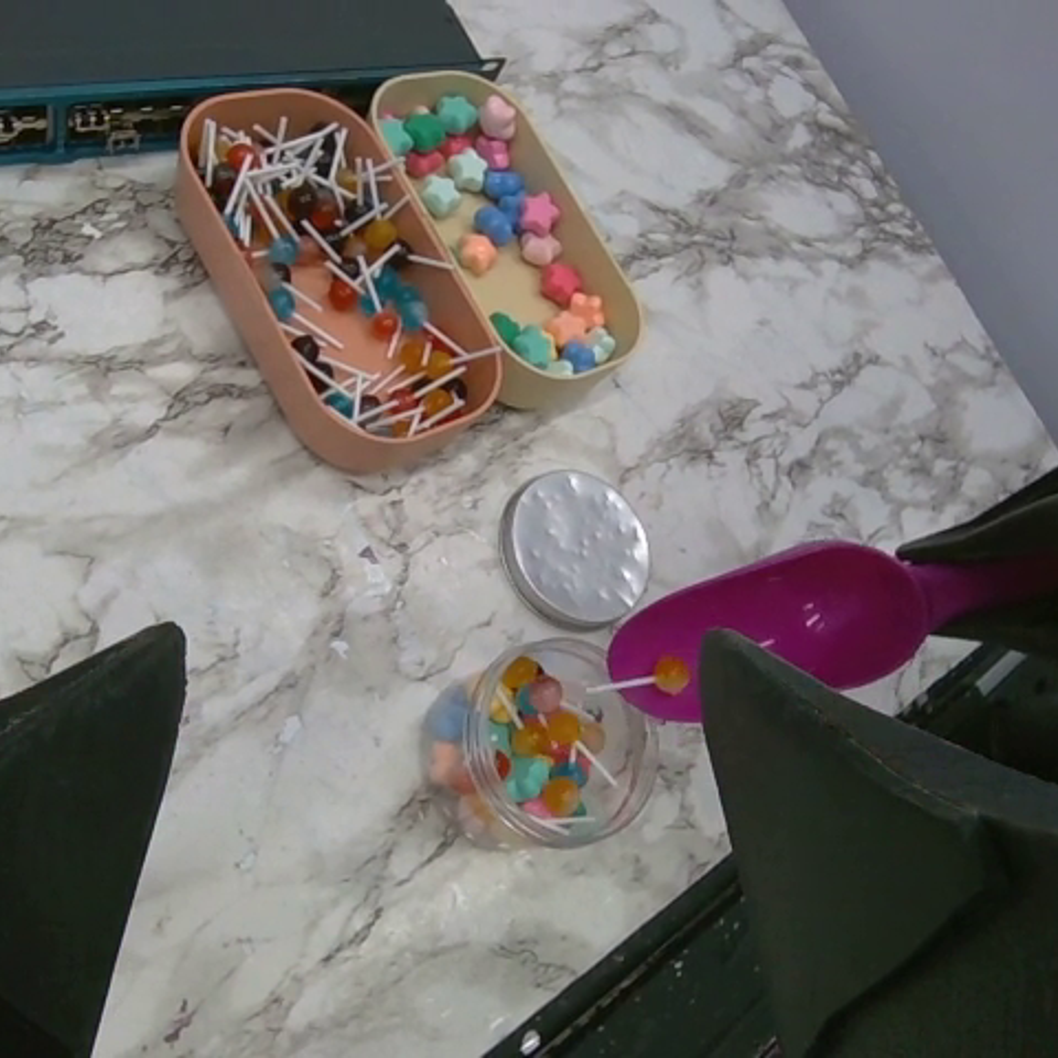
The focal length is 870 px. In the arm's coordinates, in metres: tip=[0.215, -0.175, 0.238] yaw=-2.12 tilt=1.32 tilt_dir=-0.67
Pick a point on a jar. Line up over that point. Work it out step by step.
Jar: pixel (494, 792)
Where the gripper would land: (220, 802)
Gap right in the picture ≈ 0.097 m
Gap up in the picture ≈ 0.003 m
Picture right, in the arm's axes = (cos(yaw), sin(yaw)) = (cos(-2.12), sin(-2.12)) = (-0.522, -0.853)
Picture up, in the arm's axes = (-sin(yaw), cos(yaw)) = (0.853, -0.522)
Move = gap right × picture right + gap up × picture up = 0.097 × (-0.522, -0.853) + 0.003 × (0.853, -0.522) = (-0.048, -0.084) m
New position = tip + move = (0.215, -0.175) + (-0.048, -0.084) = (0.167, -0.259) m
Distance to move = √((-0.048)² + (-0.084)²) = 0.097 m
Lined up already (within 0.02 m)? 0.097 ≥ 0.02, so no
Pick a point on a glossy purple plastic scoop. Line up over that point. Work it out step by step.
Glossy purple plastic scoop: pixel (836, 607)
Where the gripper would land: (220, 802)
Gap right in the picture ≈ 0.207 m
Gap up in the picture ≈ 0.068 m
Picture right, in the arm's axes = (cos(yaw), sin(yaw)) = (cos(-2.12), sin(-2.12)) = (-0.522, -0.853)
Picture up, in the arm's axes = (-sin(yaw), cos(yaw)) = (0.853, -0.522)
Move = gap right × picture right + gap up × picture up = 0.207 × (-0.522, -0.853) + 0.068 × (0.853, -0.522) = (-0.050, -0.212) m
New position = tip + move = (0.215, -0.175) + (-0.050, -0.212) = (0.165, -0.387) m
Distance to move = √((-0.050)² + (-0.212)²) = 0.218 m
Lined up already (within 0.02 m)? 0.218 ≥ 0.02, so no
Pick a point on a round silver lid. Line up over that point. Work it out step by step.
Round silver lid: pixel (571, 534)
Where the gripper would land: (220, 802)
Gap right in the picture ≈ 0.158 m
Gap up in the picture ≈ 0.138 m
Picture right, in the arm's axes = (cos(yaw), sin(yaw)) = (cos(-2.12), sin(-2.12)) = (-0.522, -0.853)
Picture up, in the arm's axes = (-sin(yaw), cos(yaw)) = (0.853, -0.522)
Move = gap right × picture right + gap up × picture up = 0.158 × (-0.522, -0.853) + 0.138 × (0.853, -0.522) = (0.035, -0.207) m
New position = tip + move = (0.215, -0.175) + (0.035, -0.207) = (0.250, -0.382) m
Distance to move = √(0.035² + (-0.207)²) = 0.210 m
Lined up already (within 0.02 m)? 0.210 ≥ 0.02, so no
